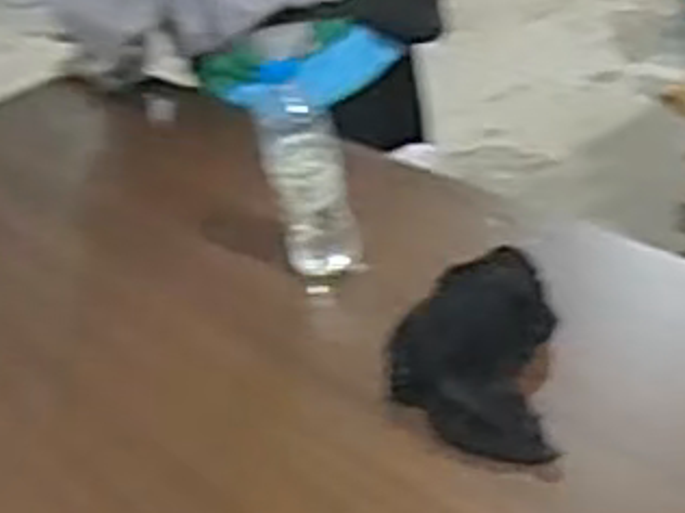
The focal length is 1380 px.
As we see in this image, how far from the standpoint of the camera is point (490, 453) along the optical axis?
3.498ft

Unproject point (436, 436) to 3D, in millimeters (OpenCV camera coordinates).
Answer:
(76, 145, 1103)

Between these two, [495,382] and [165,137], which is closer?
[495,382]

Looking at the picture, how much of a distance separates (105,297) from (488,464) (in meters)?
0.504

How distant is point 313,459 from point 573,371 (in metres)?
0.235

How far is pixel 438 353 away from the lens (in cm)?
111.9

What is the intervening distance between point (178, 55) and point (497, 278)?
2.687ft

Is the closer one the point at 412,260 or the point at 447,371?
the point at 447,371

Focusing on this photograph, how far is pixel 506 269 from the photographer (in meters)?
1.205

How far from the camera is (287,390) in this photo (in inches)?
48.30

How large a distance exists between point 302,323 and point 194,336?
10.4 centimetres

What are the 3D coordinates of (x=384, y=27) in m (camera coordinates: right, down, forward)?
(0.059, -0.316, 1.911)

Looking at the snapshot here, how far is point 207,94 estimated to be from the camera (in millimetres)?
1931

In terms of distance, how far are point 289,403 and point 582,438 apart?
0.891ft

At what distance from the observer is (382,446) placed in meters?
1.110

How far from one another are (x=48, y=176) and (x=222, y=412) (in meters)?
0.723

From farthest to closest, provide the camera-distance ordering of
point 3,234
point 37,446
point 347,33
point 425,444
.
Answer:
point 347,33, point 3,234, point 37,446, point 425,444

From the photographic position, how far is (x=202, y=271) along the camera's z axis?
141.5cm

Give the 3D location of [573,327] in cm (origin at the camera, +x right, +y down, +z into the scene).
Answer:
(20.8, 6.4, 123.4)

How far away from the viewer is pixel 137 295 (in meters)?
1.397

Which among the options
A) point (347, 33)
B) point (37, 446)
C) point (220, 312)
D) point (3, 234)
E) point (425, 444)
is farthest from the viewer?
point (347, 33)

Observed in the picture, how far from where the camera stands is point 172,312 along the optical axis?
53.91 inches

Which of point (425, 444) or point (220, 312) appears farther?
point (220, 312)
